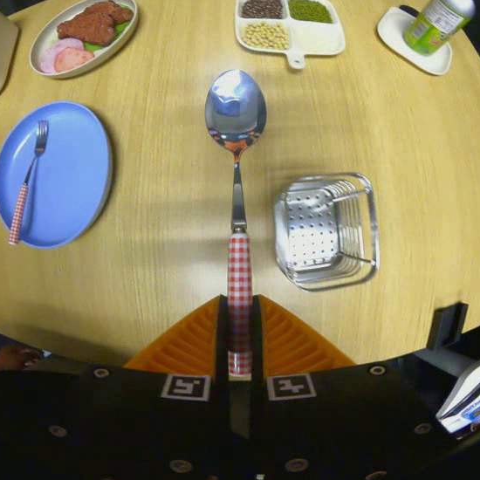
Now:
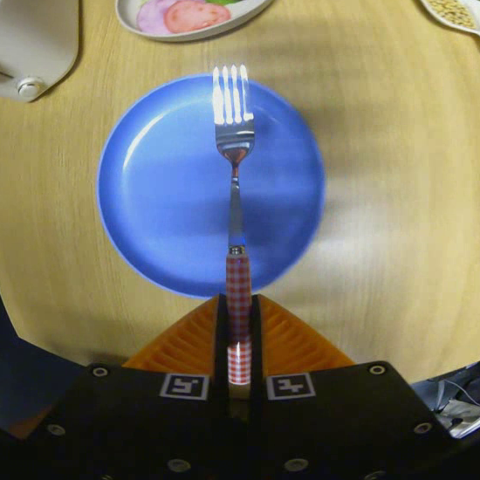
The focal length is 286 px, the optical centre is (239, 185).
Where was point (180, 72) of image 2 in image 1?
[55, 99]
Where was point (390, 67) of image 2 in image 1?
[188, 90]
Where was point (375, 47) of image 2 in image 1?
[182, 76]
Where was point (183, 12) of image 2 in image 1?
[67, 56]
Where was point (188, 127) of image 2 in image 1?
[50, 136]
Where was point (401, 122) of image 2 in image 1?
[185, 130]
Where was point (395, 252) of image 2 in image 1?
[174, 230]
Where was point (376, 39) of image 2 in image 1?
[185, 70]
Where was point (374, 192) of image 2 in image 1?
[157, 181]
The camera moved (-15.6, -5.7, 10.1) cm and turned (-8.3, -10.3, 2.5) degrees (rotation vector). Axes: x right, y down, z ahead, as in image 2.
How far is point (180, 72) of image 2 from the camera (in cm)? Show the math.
Match in image 1: (55, 99)
Lens distortion: too large to triangulate
Estimated depth: about 26.6 cm
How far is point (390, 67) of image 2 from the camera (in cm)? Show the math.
Match in image 1: (188, 90)
Lens distortion: too large to triangulate
Estimated depth: about 22.5 cm
